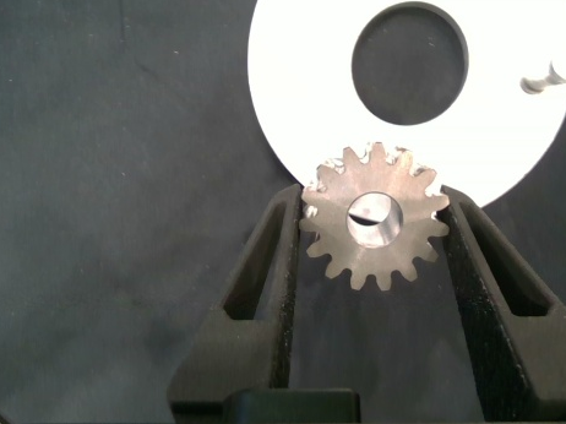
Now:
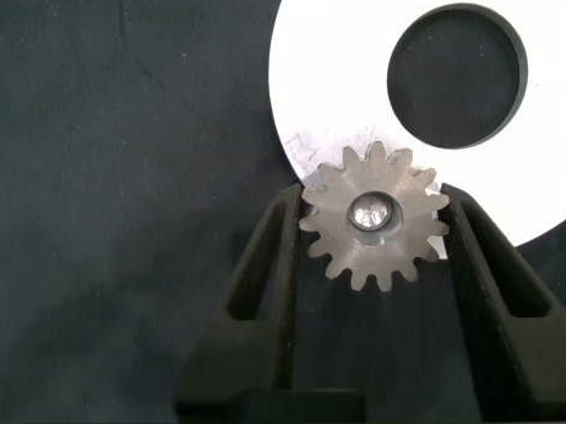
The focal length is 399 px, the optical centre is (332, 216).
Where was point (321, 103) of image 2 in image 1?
[293, 89]
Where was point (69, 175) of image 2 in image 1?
[76, 160]
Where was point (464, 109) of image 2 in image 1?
[419, 92]
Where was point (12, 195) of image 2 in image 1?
[27, 179]
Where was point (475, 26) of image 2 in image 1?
[424, 20]
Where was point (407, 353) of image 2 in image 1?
[379, 314]
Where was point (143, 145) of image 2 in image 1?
[142, 131]
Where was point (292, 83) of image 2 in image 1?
[268, 73]
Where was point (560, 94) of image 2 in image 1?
[498, 75]
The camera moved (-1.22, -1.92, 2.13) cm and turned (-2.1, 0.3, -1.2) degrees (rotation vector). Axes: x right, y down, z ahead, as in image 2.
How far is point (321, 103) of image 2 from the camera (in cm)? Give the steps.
In image 1: (293, 89)
Lens distortion: small
Without the rotation = (293, 89) rotated by (2.1, -0.3, 1.2) degrees = (293, 72)
Disparity in y = 72 − 103 = -31 px
Pixels from centre = 72 − 216 = -144 px
Depth = (focal length × move down − pixels from centre × move ahead) / disparity = (399 × (-1.92) − (-144) × 2.13) / (-31) = (-766.08 − (-306.72)) / (-31) = -459.36 / (-31) = 14.8 cm
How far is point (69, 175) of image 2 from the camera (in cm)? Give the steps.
In image 1: (76, 160)
Lens distortion: small
Without the rotation = (76, 160) rotated by (2.1, -0.3, 1.2) degrees = (73, 139)
Disparity in y = 139 − 175 = -36 px
Pixels from centre = 139 − 216 = -77 px
Depth = (focal length × move down − pixels from centre × move ahead) / disparity = (399 × (-1.92) − (-77) × 2.13) / (-36) = (-766.08 − (-164.01)) / (-36) = -602.07 / (-36) = 16.7 cm
